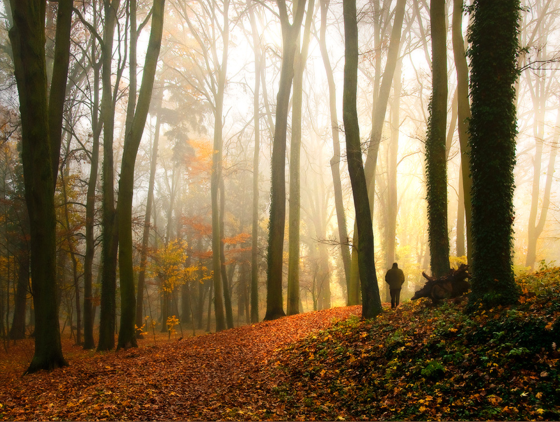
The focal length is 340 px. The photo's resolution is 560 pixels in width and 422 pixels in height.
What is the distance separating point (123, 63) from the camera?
12.2m

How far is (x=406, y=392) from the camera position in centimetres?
501

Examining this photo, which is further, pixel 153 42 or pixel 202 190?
pixel 202 190

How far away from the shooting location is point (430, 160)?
34.3 feet

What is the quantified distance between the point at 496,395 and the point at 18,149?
2264 centimetres

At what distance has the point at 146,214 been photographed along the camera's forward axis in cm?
2219

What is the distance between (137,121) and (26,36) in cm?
337

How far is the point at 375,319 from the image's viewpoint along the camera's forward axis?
8316mm

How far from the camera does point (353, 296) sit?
14.1 m

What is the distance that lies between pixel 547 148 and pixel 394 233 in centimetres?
1637

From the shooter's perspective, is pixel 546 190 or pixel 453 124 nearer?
pixel 453 124

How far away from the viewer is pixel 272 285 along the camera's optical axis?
1275cm

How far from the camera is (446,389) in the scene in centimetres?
475

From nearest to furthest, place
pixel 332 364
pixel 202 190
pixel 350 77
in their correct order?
pixel 332 364 < pixel 350 77 < pixel 202 190

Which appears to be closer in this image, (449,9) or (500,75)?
(500,75)

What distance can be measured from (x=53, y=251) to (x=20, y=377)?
2.62m

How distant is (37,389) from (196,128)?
20.9m

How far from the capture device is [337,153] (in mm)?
17936

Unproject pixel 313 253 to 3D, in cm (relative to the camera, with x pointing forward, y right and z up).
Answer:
(3563, 351, -437)

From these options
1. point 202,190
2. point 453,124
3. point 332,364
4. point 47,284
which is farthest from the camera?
point 202,190

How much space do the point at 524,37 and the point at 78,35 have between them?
26.0 meters

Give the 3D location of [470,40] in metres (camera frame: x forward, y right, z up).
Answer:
(6.91, 3.83, 3.43)

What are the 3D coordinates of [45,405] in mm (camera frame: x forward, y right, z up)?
(5268, -3577, -2967)
